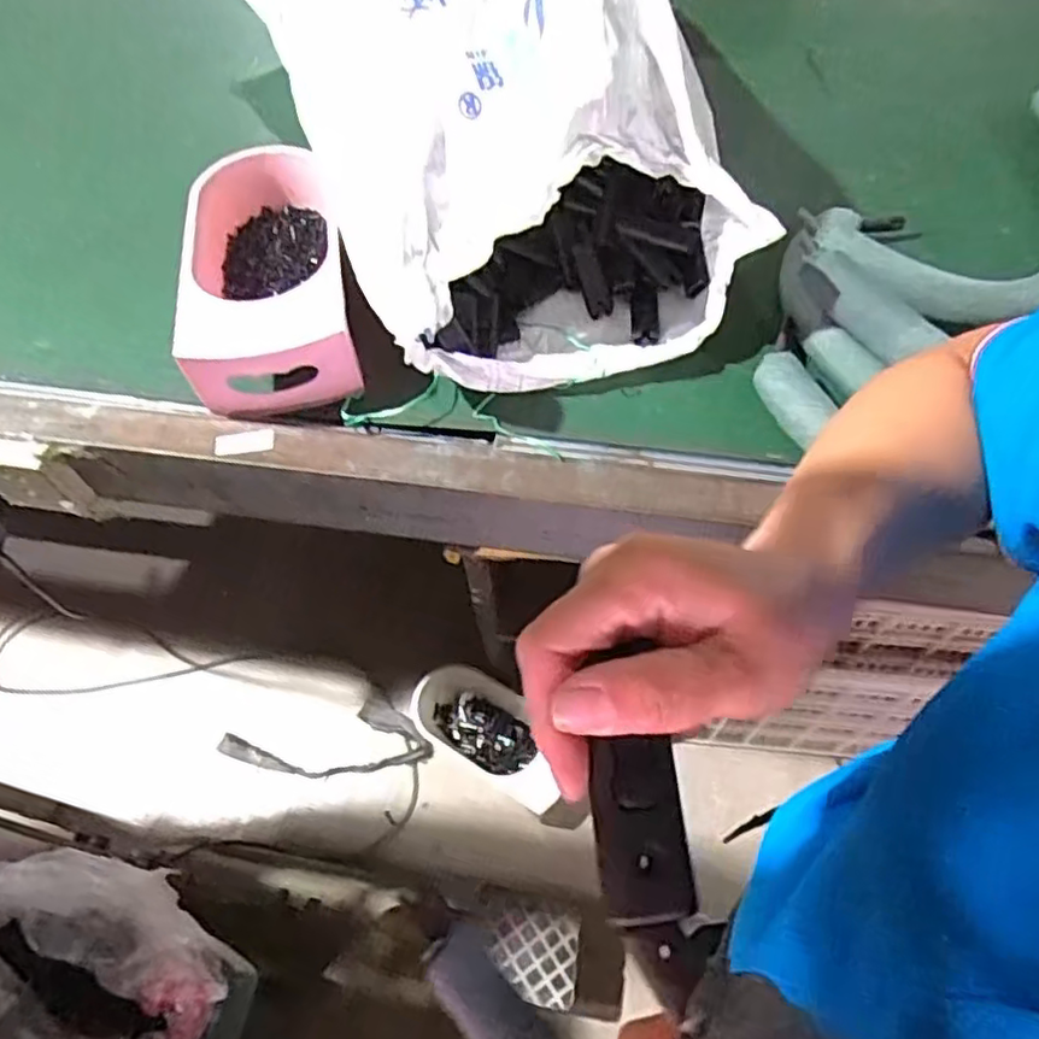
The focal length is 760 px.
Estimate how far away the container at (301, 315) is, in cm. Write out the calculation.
Endpoints: (267, 146), (267, 416)
Physical size ≈ 27.1 cm
Size in pixels = 416 − 146 = 270 px
Depth = focal length × physical size ÷ size in pixels = 760 × 27.1 ÷ 270 = 76.3 cm
